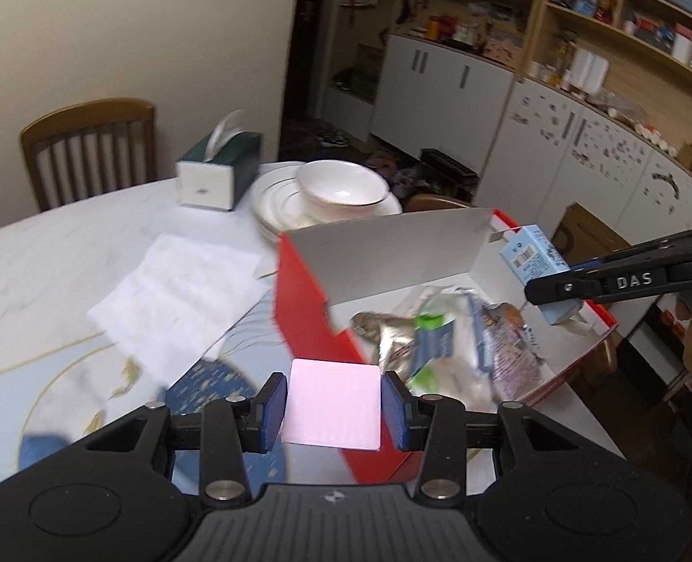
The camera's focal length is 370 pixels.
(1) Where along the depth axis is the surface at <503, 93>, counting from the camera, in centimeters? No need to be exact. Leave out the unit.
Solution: 169
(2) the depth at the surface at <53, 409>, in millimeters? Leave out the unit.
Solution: 241
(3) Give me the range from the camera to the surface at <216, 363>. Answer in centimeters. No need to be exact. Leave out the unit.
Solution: 32
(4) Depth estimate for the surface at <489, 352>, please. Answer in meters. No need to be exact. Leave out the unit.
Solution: 0.25
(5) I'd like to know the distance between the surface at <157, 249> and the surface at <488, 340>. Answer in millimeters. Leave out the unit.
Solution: 388
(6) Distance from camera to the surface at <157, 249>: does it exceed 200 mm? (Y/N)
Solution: Y
